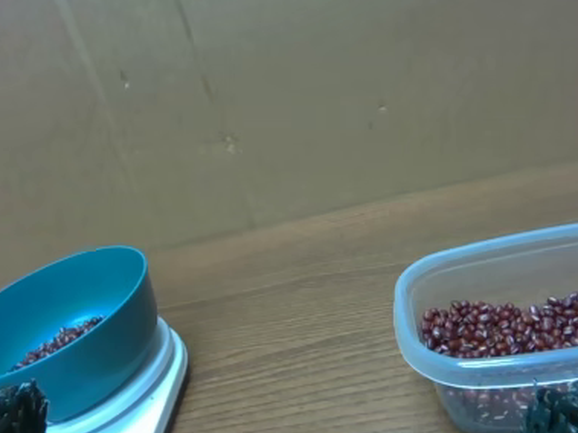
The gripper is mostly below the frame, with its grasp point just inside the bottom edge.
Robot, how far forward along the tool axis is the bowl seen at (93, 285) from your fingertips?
32 centimetres

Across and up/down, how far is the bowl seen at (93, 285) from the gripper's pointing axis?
left: 18 centimetres / down: 16 centimetres

